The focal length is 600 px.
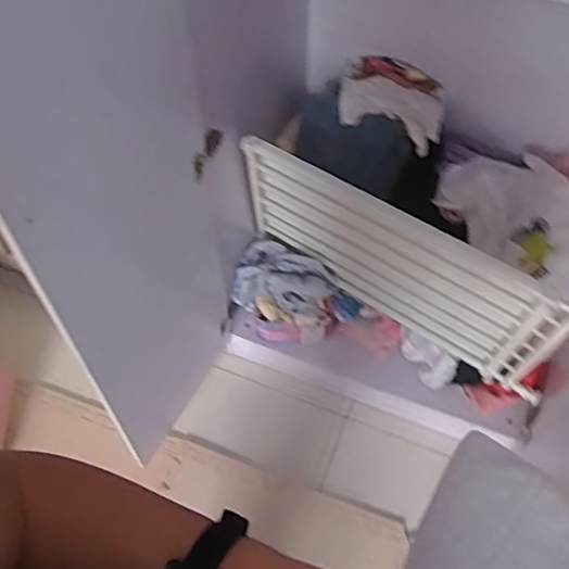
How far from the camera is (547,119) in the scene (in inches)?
57.16

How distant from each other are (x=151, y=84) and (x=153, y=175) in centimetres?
15.8

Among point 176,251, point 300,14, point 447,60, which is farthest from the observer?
point 447,60

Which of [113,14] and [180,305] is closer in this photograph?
[113,14]

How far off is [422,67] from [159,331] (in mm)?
905

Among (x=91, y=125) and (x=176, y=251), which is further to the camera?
(x=176, y=251)

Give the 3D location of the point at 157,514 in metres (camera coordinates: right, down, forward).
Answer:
(-0.087, 0.158, 0.415)

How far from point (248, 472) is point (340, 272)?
0.55 m

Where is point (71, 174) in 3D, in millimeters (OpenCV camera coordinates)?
(-316, -163, 893)

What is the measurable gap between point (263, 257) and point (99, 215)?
579 millimetres

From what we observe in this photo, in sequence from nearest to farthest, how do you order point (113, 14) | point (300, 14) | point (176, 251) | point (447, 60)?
point (113, 14)
point (176, 251)
point (300, 14)
point (447, 60)

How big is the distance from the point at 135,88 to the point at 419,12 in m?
0.82

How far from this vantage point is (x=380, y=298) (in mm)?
1495

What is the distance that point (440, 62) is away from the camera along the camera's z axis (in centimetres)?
148.3

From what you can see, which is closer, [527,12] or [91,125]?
[91,125]

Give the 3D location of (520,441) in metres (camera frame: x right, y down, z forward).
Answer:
(0.557, 0.370, 1.422)

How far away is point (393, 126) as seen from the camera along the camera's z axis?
1324 millimetres

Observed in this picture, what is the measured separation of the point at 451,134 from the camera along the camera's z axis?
1.50 m

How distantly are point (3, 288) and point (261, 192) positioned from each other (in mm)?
1000

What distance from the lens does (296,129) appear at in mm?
1413

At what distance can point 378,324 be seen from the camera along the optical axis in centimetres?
156.3

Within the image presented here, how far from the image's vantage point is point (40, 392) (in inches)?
62.67

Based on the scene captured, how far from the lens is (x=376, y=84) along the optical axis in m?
1.36
